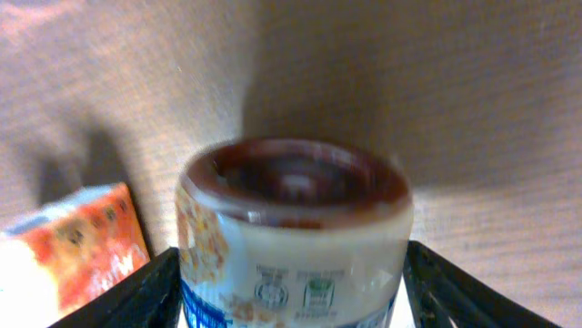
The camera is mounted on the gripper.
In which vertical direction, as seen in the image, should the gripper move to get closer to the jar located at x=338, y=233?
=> Up.
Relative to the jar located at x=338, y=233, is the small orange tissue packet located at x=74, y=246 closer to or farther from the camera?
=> Farther.
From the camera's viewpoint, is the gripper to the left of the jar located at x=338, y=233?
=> Yes.
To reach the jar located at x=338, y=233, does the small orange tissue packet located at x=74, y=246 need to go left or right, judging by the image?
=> Right.
